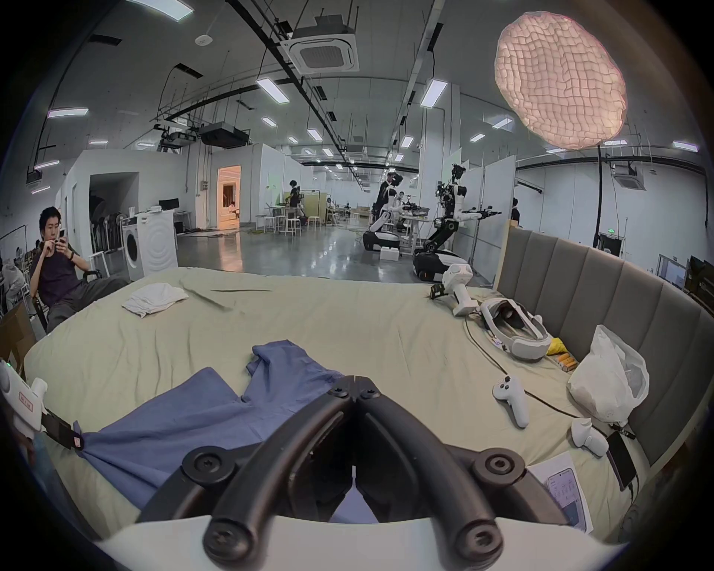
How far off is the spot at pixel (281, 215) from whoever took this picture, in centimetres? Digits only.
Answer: 575.5
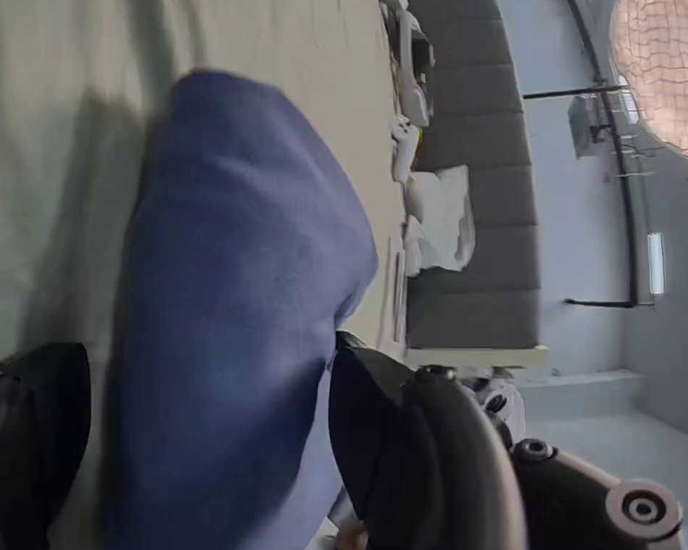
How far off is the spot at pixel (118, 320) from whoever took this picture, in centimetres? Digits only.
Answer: 10.1
